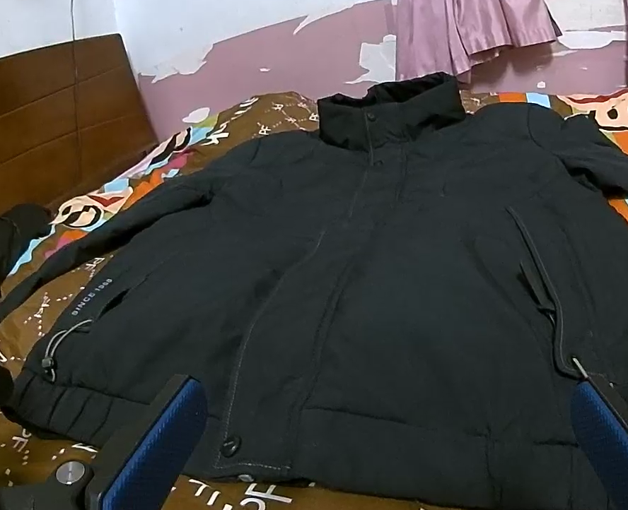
Query: Which lies at the greater depth: pixel (561, 351) or pixel (168, 318)?
A) pixel (168, 318)
B) pixel (561, 351)
Result: A
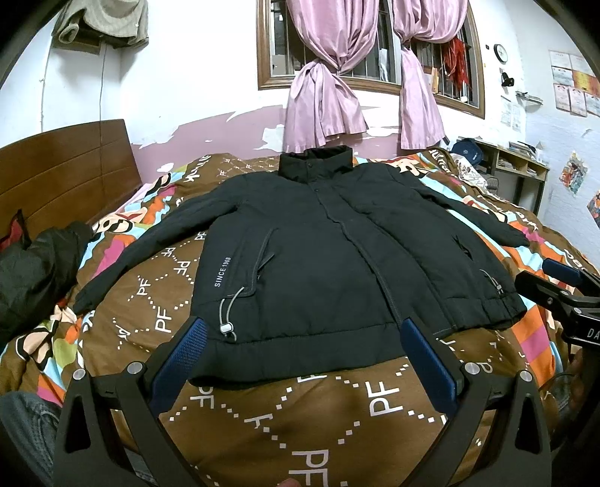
Query: Which lies at the greater depth: pixel (482, 156) or pixel (285, 397)?
A) pixel (482, 156)
B) pixel (285, 397)
Result: A
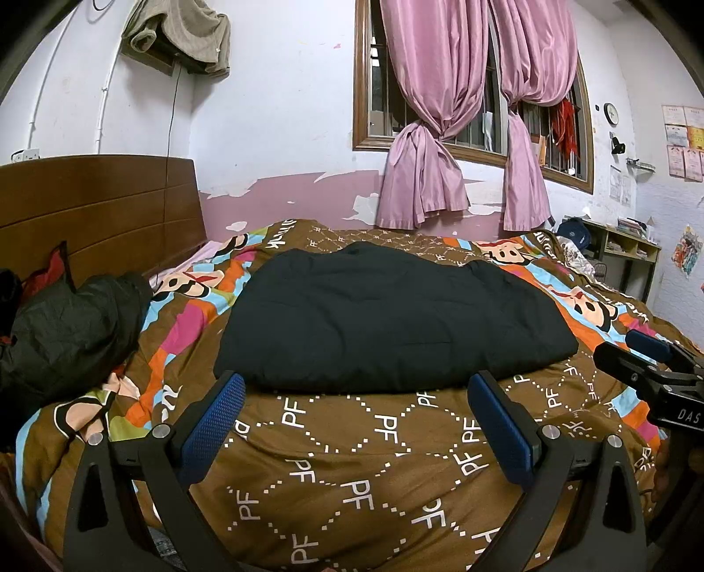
Query: Which lies at the greater depth: pixel (380, 124) or pixel (584, 306)?
A) pixel (380, 124)
B) pixel (584, 306)
Result: A
